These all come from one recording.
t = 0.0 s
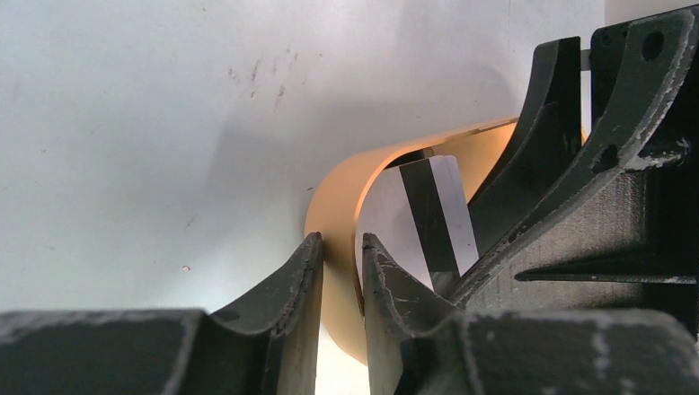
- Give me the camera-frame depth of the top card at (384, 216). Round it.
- approx. 17 centimetres
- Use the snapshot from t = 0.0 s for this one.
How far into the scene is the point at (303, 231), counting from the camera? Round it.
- approx. 17 centimetres
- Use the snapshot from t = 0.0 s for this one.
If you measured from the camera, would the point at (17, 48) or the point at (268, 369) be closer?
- the point at (268, 369)
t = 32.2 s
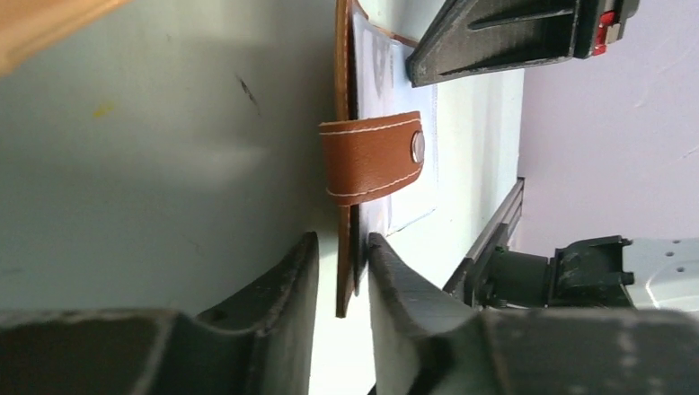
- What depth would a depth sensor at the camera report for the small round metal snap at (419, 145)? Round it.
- approx. 14 centimetres
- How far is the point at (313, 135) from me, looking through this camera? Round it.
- approx. 15 centimetres
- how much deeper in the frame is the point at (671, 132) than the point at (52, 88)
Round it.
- approx. 51 centimetres
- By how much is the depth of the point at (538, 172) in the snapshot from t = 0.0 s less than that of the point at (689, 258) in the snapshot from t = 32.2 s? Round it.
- 18 centimetres
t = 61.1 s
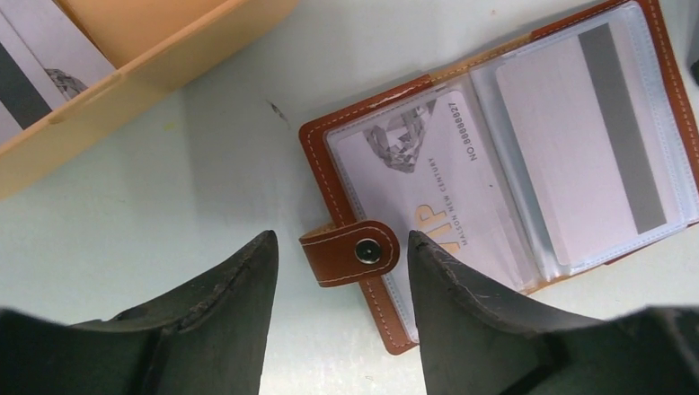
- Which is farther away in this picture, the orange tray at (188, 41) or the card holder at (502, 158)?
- the card holder
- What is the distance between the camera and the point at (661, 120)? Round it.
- approx. 16 centimetres
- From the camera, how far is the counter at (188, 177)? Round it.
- approx. 15 centimetres
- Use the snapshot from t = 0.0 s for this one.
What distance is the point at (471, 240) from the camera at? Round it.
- approx. 17 centimetres
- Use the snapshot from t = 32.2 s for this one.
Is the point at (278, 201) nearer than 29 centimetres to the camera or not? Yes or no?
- yes
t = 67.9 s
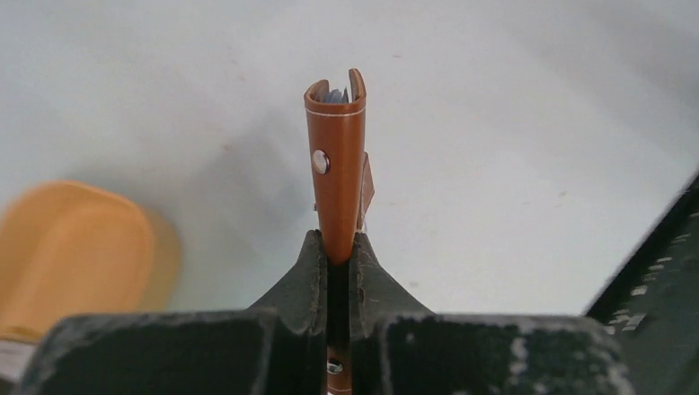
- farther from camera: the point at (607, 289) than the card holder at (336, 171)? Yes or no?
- yes
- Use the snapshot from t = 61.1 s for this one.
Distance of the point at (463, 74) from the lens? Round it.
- approx. 16 centimetres
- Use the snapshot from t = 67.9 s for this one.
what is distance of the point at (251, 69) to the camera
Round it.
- approx. 30 centimetres
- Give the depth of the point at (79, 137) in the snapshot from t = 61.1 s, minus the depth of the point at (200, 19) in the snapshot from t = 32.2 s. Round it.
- 3 centimetres
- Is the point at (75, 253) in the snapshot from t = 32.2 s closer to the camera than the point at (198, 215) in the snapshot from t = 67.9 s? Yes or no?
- yes
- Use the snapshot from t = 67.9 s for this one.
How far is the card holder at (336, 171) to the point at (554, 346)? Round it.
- approx. 8 centimetres
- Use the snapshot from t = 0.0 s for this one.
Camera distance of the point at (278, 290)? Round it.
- approx. 9 centimetres
